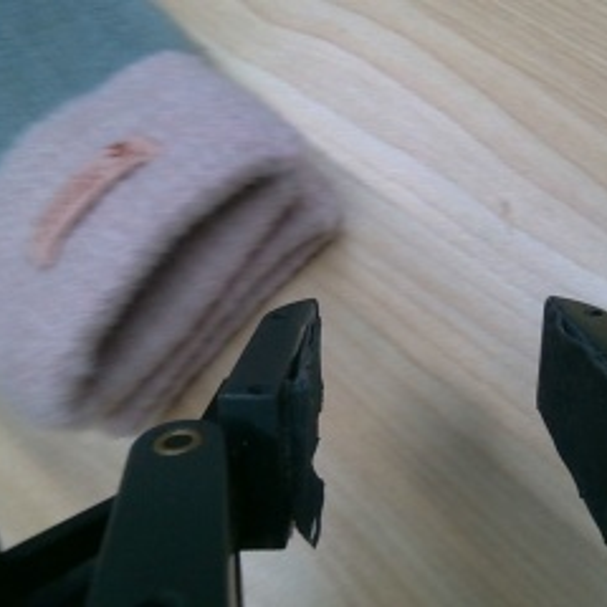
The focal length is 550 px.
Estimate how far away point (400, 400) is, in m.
0.133
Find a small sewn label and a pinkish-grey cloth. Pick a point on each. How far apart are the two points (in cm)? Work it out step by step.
Small sewn label: at (127, 153), depth ≈ 11.1 cm
Pinkish-grey cloth: at (84, 319), depth ≈ 10.4 cm
Difference in the image plane ≈ 3.4 cm
Depth difference = 11.1 − 10.4 = 0.7 cm
Total distance = √(difference in the image plane² + depth difference²) = √(3.4² + 0.7²) = 3.5 cm
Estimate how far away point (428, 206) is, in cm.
14.8
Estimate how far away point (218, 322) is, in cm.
12.6
